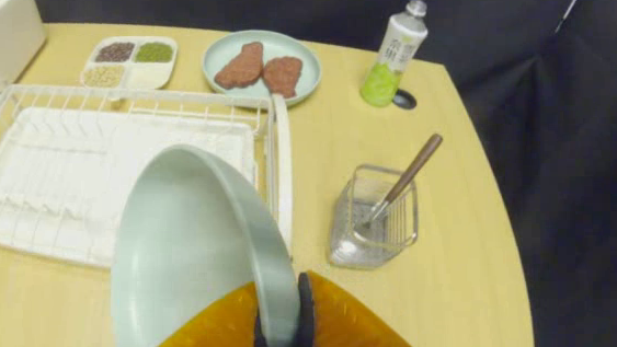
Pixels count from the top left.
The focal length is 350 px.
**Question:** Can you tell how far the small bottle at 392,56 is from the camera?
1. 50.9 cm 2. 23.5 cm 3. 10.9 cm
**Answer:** 1.

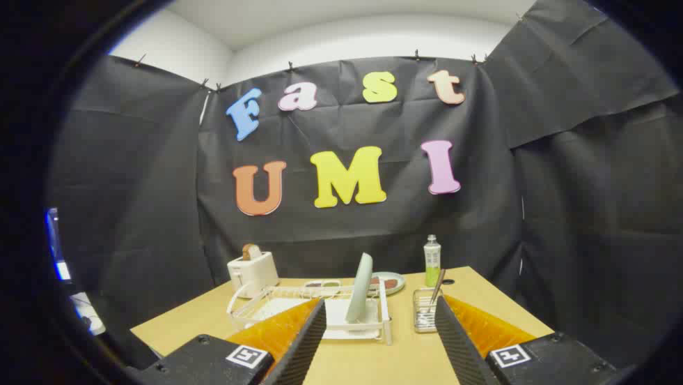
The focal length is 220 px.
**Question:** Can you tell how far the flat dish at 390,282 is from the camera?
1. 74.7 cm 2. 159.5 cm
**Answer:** 1.

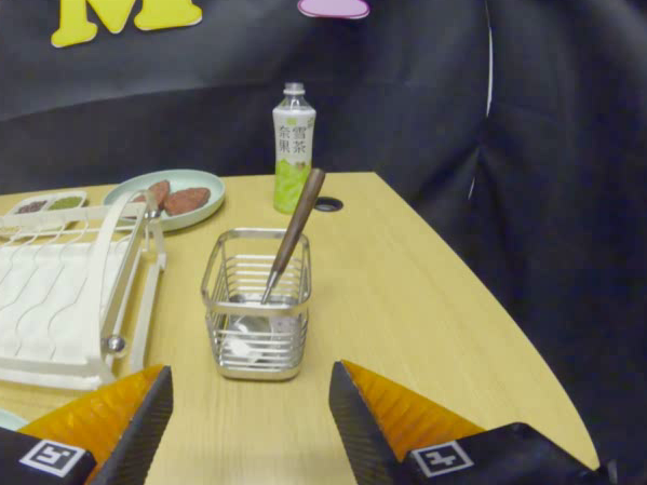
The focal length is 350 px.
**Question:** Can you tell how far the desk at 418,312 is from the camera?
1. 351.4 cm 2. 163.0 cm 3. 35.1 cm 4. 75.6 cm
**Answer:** 3.

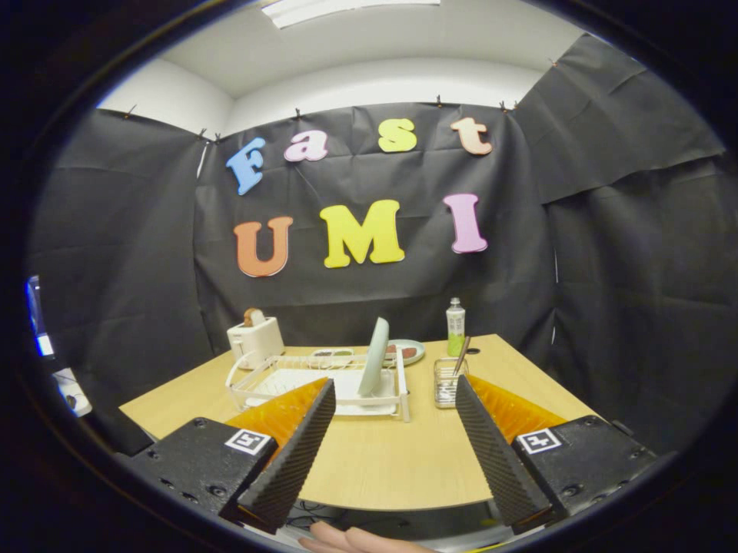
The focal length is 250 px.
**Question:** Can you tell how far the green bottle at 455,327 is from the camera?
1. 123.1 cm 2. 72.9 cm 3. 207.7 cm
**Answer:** 2.

